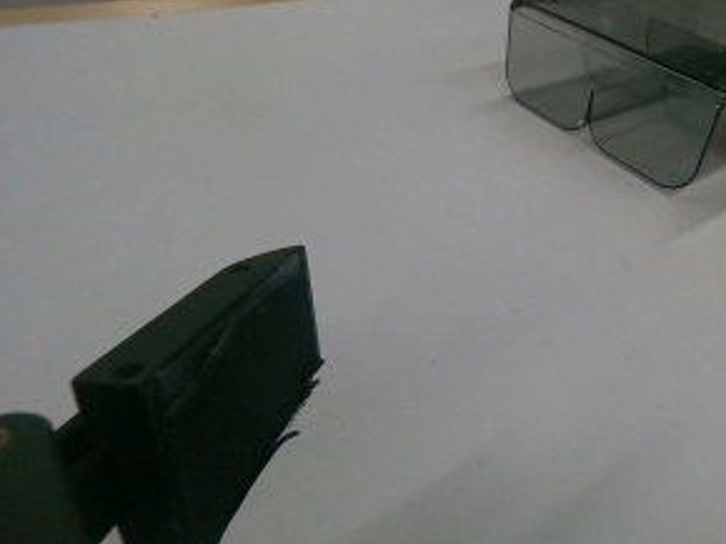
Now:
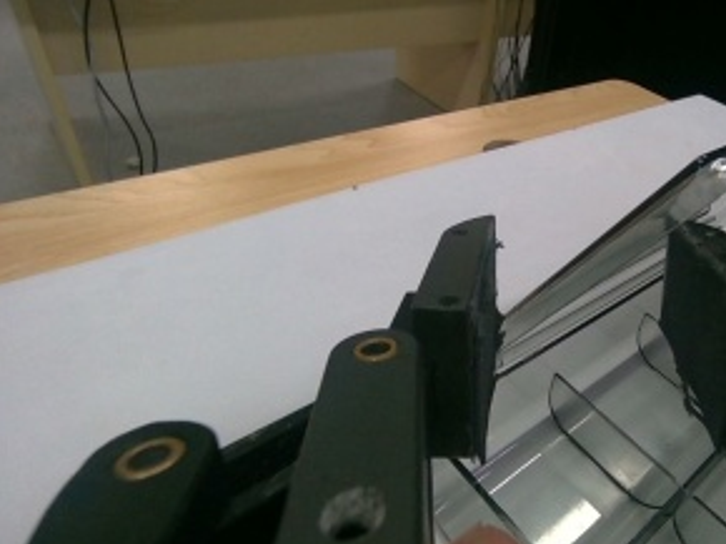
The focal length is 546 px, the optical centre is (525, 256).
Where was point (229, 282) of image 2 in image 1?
[359, 17]
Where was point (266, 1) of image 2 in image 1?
out of view
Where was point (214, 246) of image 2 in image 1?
[343, 3]
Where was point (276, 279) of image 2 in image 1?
[390, 18]
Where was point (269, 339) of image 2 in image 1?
[394, 39]
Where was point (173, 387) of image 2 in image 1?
[340, 51]
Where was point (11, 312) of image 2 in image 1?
[229, 19]
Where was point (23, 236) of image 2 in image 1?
[208, 9]
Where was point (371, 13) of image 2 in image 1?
out of view
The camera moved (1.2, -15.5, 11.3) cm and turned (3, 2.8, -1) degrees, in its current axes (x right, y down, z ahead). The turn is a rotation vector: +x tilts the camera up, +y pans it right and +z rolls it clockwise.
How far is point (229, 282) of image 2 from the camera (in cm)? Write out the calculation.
In image 1: (359, 17)
Lens distortion: small
With the camera's turn undone = (359, 17) rotated by (-3, -2.8, 1) degrees = (337, 44)
Disparity in y = 44 - 282 = -238 px
Pixels from centre = 44 - 256 = -212 px
Depth = (focal length × move down - pixels from centre × move ahead) / disparity = (546 × (-15.5) - (-212) × 11.3) / (-238) = (-8463 - (-2395.6)) / (-238) = -6067.4 / (-238) = 25.5 cm
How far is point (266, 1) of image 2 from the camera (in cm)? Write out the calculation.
In image 1: out of view, so can't triangulate
Depth ≈ 128.7 cm
